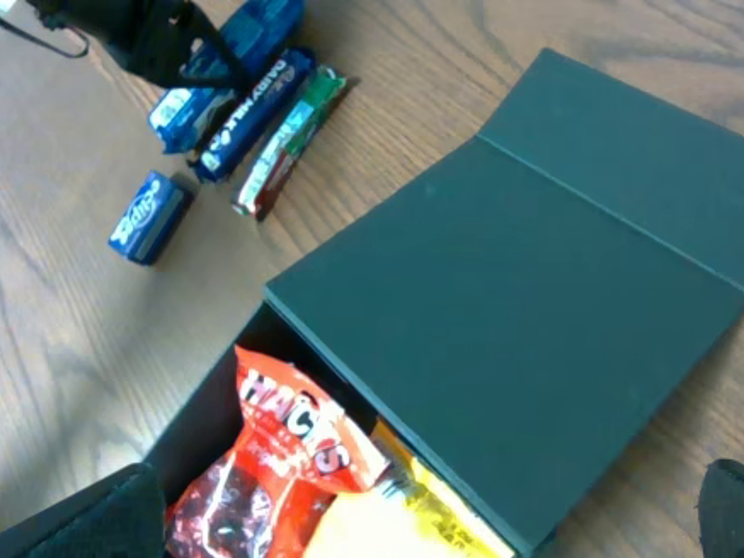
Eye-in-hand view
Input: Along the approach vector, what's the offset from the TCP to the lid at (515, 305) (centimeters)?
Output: The along-axis distance from the fingertips to the lid at (515, 305) works out to 21.0 cm.
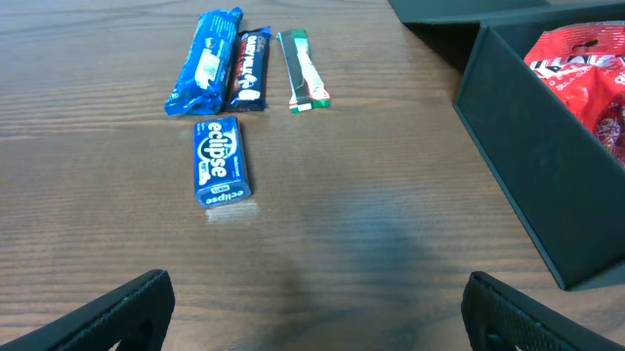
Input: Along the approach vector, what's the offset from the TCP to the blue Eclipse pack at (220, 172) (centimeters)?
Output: The along-axis distance from the fingertips to the blue Eclipse pack at (220, 172) works out to 14.4 cm.
